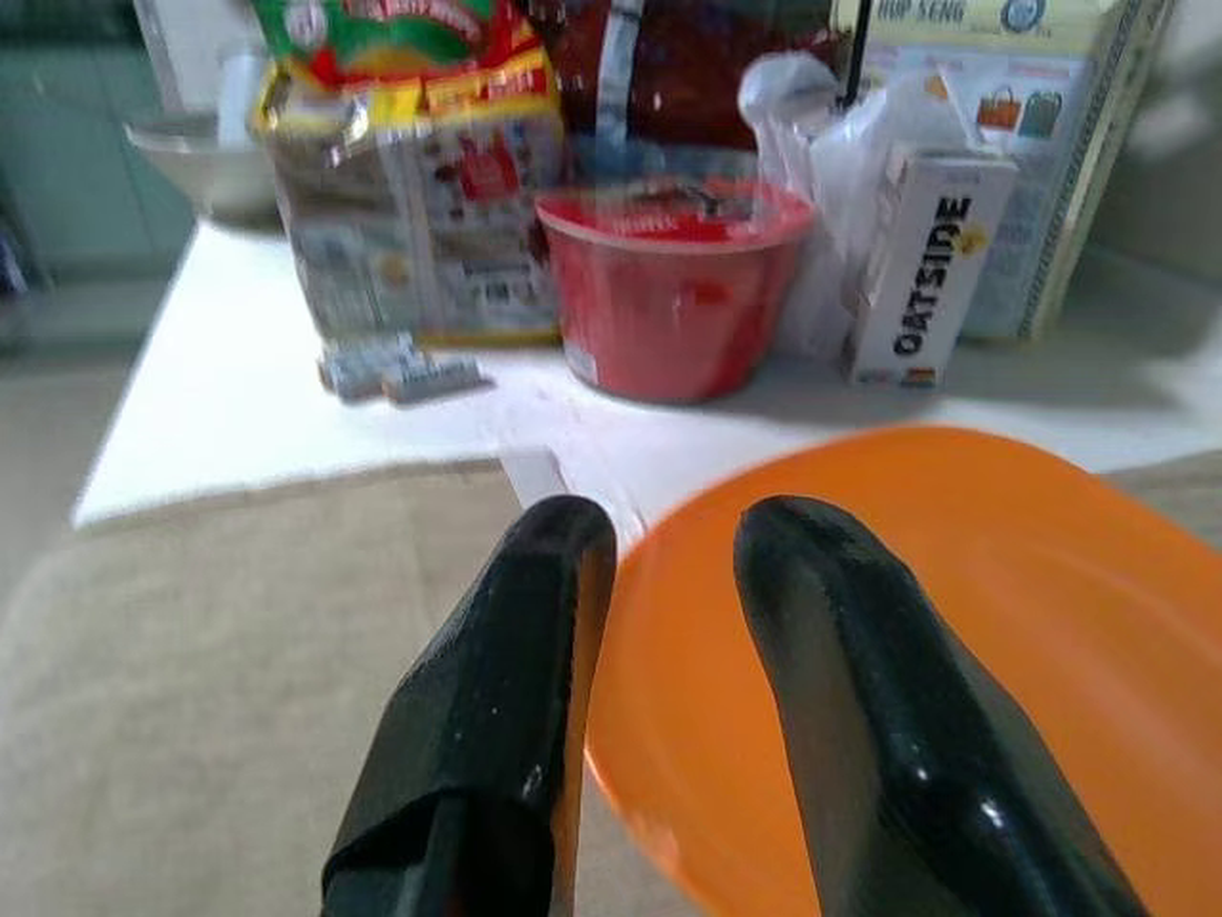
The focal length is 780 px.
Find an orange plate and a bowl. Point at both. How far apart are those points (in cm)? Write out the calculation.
Orange plate: pixel (1089, 602), depth ≈ 26.4 cm
Bowl: pixel (673, 272), depth ≈ 33.1 cm
Gap across the image ≈ 18.7 cm
Depth gap = 33.1 − 26.4 = 6.7 cm
Straight-line distance = √(gap across the image² + depth gap²) = √(18.7² + 6.7²) = 19.9 cm
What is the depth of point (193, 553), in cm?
27.5
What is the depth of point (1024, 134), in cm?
37.6
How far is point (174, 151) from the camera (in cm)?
52.8
